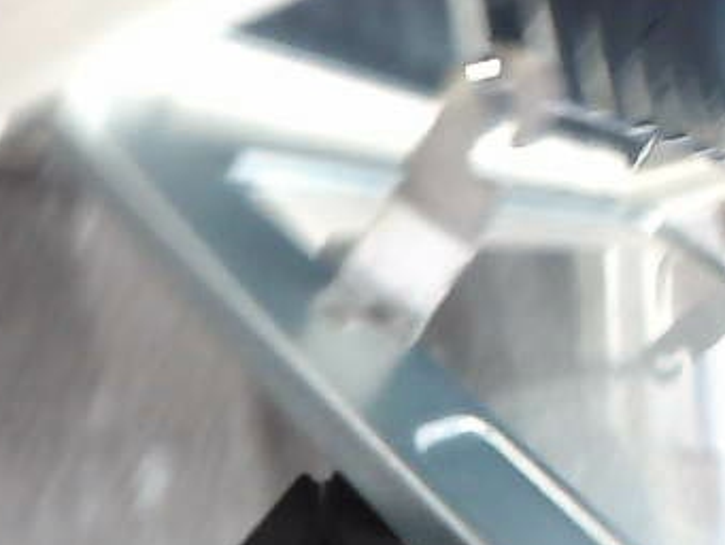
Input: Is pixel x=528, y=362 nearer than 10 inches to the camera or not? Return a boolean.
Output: false
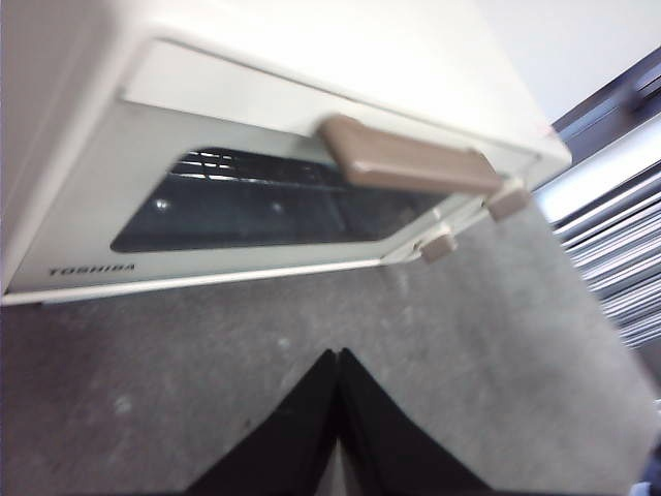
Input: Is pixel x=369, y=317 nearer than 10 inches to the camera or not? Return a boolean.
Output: false
